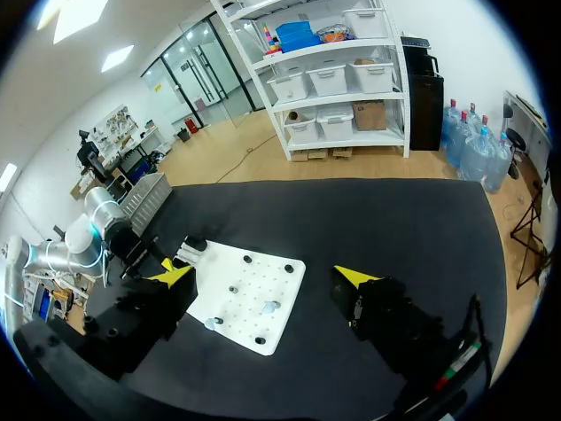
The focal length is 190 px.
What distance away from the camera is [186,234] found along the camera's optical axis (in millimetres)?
434

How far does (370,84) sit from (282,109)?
29.26 inches

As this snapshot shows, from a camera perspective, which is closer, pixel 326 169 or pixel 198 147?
pixel 326 169

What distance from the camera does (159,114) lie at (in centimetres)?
354.5

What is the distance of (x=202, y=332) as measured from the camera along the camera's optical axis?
0.831 ft

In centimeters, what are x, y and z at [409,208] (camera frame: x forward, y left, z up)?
(27.4, -22.9, 0.1)

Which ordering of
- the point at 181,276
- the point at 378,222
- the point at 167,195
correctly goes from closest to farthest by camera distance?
the point at 181,276 → the point at 378,222 → the point at 167,195

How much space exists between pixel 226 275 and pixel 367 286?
11.43 inches

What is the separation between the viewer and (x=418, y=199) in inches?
10.87

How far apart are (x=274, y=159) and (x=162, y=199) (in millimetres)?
1482

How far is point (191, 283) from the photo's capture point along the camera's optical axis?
0.093 meters

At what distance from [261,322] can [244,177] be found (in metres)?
1.785

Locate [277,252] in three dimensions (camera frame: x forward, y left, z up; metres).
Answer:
(0.318, 0.004, -0.072)

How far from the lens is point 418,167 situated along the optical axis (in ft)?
3.917

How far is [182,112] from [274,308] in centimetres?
483.1

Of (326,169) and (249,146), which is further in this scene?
(249,146)

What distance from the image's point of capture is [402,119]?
4.319ft

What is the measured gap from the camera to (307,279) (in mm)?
268

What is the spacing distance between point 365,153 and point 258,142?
139.7 cm

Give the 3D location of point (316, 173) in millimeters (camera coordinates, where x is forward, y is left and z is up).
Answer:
(1581, -315, 320)

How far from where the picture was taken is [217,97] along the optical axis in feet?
10.689

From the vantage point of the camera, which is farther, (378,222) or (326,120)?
(326,120)

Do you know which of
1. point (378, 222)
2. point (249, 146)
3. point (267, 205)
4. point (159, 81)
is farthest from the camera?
point (159, 81)
